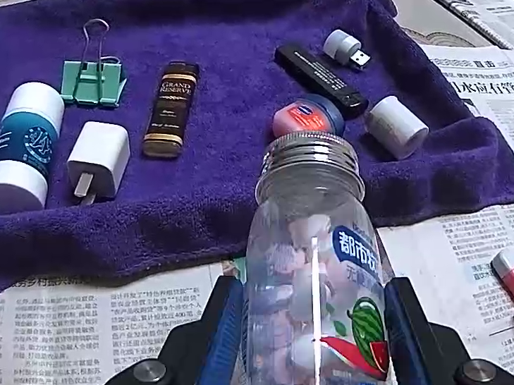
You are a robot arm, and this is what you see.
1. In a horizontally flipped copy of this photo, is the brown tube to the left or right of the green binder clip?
left
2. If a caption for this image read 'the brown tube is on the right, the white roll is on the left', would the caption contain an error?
yes
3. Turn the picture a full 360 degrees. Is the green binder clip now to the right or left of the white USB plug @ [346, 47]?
left
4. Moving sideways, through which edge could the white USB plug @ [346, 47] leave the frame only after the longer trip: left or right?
left
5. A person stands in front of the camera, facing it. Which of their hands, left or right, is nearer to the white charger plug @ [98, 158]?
right
